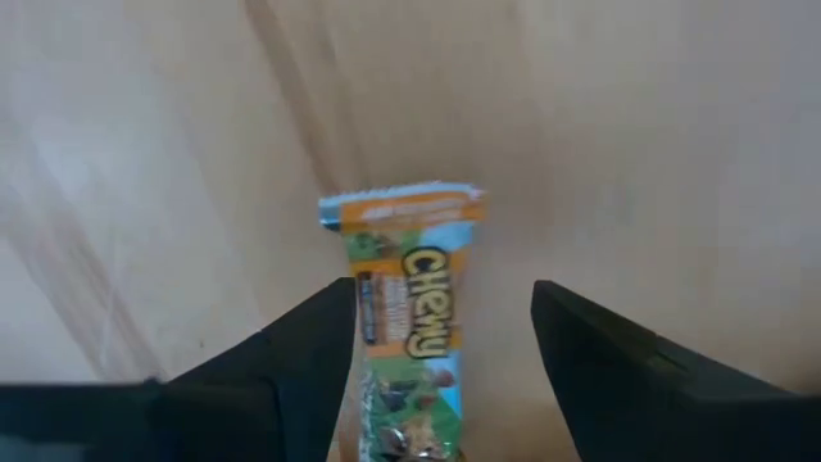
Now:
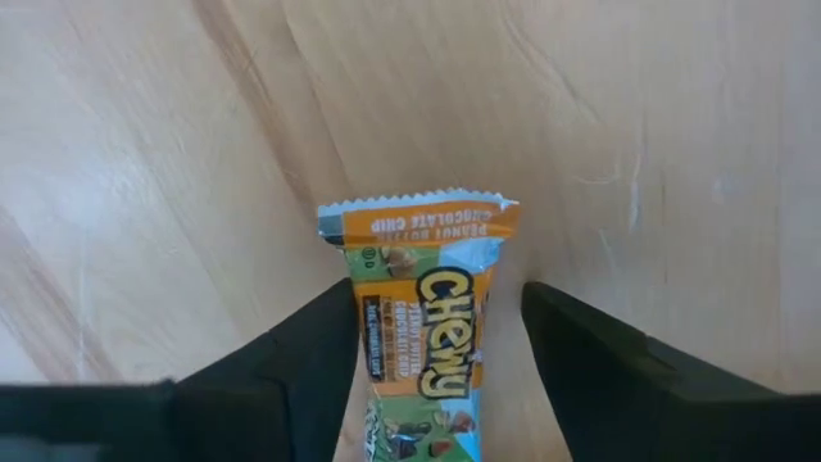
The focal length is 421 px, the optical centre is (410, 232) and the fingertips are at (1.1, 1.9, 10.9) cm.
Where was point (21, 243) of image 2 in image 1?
[64, 209]
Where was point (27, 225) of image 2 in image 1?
[70, 191]
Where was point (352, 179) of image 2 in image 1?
[368, 164]
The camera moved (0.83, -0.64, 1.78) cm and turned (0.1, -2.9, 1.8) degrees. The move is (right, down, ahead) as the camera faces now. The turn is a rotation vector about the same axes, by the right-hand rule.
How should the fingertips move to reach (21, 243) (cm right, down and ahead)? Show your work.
Same point in image 1: (64, 209)
Lens distortion: small
Corrected for the turn = (64, 209) rotated by (-0.1, 2.9, -1.8) degrees = (98, 221)
Shift in x = 98 - 21 = 77 px
Pixels from centre = 98 - 410 = -312 px
Depth = (focal length * move right - pixels from centre * move ahead) / shift = (421 * 0.83 - (-312) * 1.78) / 77 = (349.43 - (-555.36)) / 77 = 904.79 / 77 = 11.8 cm
Right of the camera ≈ -11.1 cm
Down from the camera ≈ 0.3 cm
Offset = (right, down, depth) - fingertips = (-11.1, 0.3, 11.8) - (1.1, 1.9, 10.9) = (-12.2, -1.6, 0.9) cm
Between the fingers? no
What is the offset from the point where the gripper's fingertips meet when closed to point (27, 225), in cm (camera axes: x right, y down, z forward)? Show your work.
Same point in image 1: (70, 191)
Lens distortion: small
Corrected for the turn = (70, 191) rotated by (-0.1, 2.9, -1.8) degrees = (103, 203)
Shift in x = 103 - 27 = 76 px
Pixels from centre = 103 - 410 = -307 px
Depth = (focal length * move right - pixels from centre * move ahead) / shift = (421 * 0.83 - (-307) * 1.78) / 76 = (349.43 - (-546.46)) / 76 = 895.89 / 76 = 11.8 cm
Right of the camera ≈ -10.9 cm
Down from the camera ≈ -0.2 cm
Offset = (right, down, depth) - fingertips = (-10.9, -0.2, 11.8) - (1.1, 1.9, 10.9) = (-12.0, -2.1, 0.9) cm
Between the fingers? no
